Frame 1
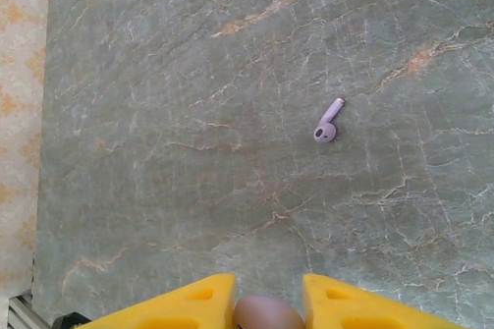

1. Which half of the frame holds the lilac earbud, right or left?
right
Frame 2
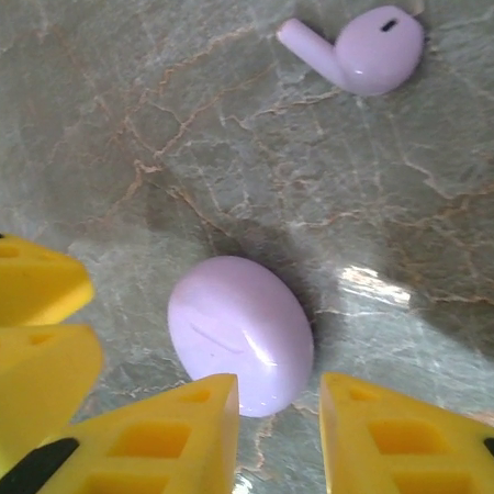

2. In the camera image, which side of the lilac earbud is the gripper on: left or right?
left
